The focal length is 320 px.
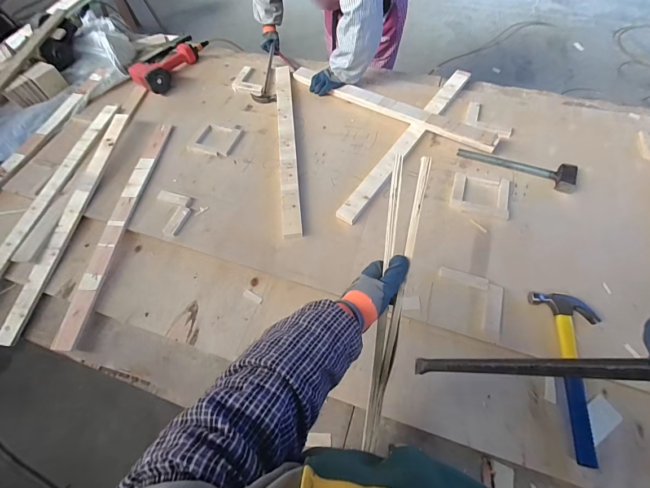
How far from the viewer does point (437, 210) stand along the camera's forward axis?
0.862m

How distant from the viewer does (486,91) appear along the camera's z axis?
3.712ft

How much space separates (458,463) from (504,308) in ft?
1.094

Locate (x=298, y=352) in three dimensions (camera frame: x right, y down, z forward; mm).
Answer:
(-28, 114, 337)

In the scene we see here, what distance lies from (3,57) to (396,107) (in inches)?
54.63

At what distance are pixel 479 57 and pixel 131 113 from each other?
7.991ft

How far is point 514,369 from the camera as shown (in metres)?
0.278

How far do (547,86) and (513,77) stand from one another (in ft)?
0.772

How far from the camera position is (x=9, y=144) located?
1.018m

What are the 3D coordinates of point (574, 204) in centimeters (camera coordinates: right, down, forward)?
(66.3, -10.4, 84.8)

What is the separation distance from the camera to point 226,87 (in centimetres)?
115.0

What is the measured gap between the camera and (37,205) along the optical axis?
90.8 cm

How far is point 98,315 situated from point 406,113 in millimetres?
1042

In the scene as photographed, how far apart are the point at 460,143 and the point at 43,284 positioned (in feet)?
3.946

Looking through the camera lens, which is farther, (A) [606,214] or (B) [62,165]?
(B) [62,165]

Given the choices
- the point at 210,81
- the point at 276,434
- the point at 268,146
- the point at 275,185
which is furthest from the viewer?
the point at 210,81

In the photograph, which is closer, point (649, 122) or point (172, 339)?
point (172, 339)

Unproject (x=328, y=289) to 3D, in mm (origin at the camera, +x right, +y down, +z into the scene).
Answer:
(7, 110, 769)

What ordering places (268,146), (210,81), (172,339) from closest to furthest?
1. (172,339)
2. (268,146)
3. (210,81)

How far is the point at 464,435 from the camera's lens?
638 millimetres

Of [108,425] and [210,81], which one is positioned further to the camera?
[108,425]

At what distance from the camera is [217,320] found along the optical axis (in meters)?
0.780

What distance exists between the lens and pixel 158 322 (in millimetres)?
789
